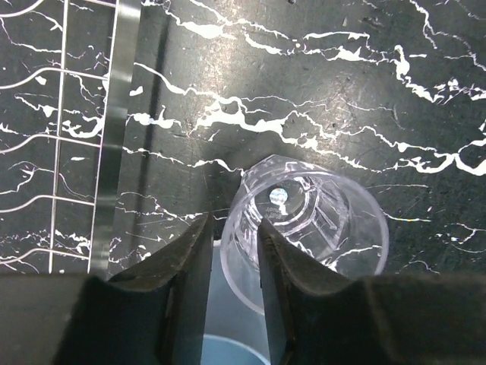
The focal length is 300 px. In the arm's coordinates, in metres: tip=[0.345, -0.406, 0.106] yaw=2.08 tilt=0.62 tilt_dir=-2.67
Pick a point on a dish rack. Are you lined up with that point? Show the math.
Dish rack: pixel (114, 115)
Going straight down, the gripper lands at: (233, 181)
Offset right in the picture: about -0.087 m
Offset up in the picture: about 0.050 m
Picture right, in the arm's axes = (cos(yaw), sin(yaw)) = (cos(2.08), sin(2.08)) = (-0.487, 0.873)
Picture up, in the arm's axes = (-sin(yaw), cos(yaw)) = (-0.873, -0.487)
Move = offset right * picture right + offset up * picture up = -0.087 * (-0.487, 0.873) + 0.050 * (-0.873, -0.487) = (-0.001, -0.100) m
Target = tip + move = (0.345, -0.406) + (-0.001, -0.100) = (0.344, -0.506) m
Length of the move = sqrt((-0.001)^2 + (-0.100)^2) = 0.100 m
Lined up (within 0.02 m)? 0.100 >= 0.02, so no
